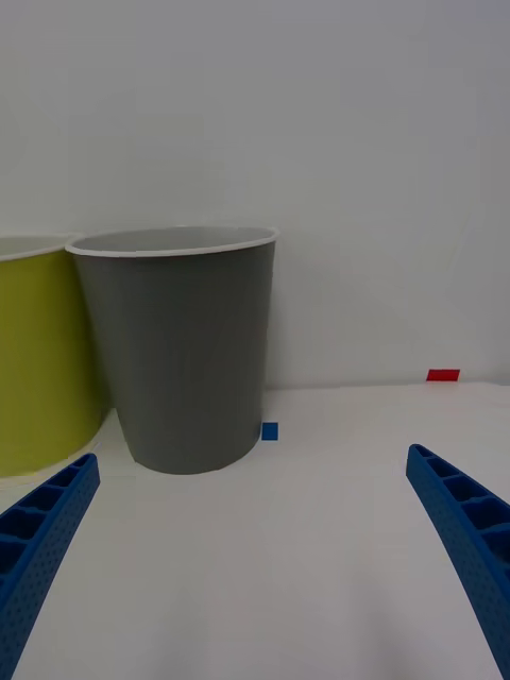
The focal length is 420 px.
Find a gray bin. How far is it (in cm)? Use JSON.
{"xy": [191, 350], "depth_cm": 36.9}
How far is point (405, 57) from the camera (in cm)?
43.7
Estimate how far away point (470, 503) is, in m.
0.111
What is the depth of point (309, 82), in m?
0.448
